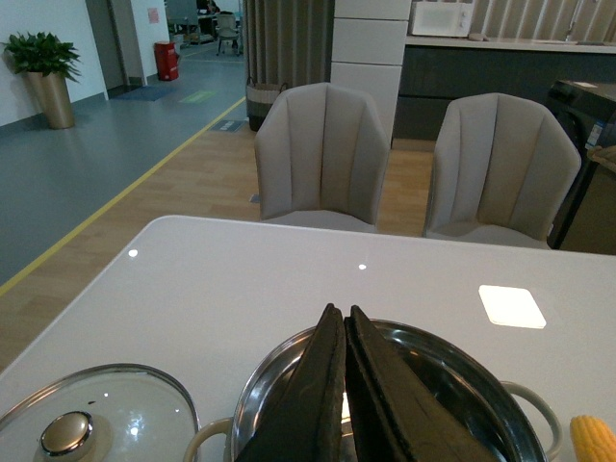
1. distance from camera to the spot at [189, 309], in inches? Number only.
24.2
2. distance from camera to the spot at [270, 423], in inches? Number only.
2.4
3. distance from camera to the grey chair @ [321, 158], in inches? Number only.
56.1
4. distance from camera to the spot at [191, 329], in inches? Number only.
22.7
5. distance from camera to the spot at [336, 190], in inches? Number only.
57.2
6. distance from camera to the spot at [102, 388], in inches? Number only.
18.9
